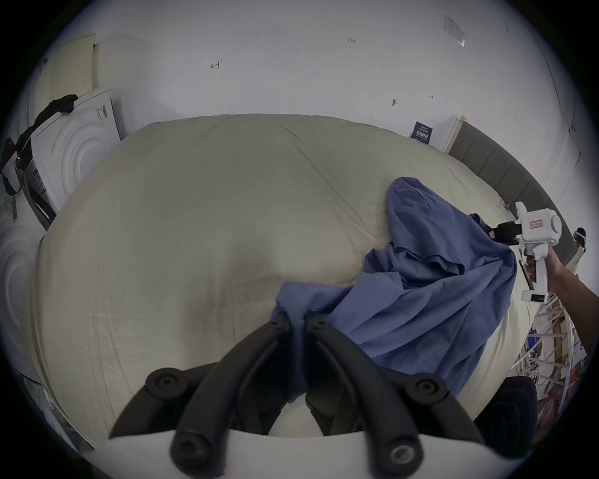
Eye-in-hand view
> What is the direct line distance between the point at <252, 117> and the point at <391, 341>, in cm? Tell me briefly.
Around 80.9 cm, point to point.
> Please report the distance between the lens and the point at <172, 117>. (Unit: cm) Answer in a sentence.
I'd estimate 62.6 cm.
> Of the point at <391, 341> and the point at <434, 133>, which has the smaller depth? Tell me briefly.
The point at <391, 341>, by the look of it.
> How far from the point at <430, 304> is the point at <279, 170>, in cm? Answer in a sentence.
The distance is about 33.3 cm.
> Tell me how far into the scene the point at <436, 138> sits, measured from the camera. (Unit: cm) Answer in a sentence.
I'd say 89.8 cm.
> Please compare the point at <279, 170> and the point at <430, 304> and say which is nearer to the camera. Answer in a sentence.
The nearer one is the point at <430, 304>.
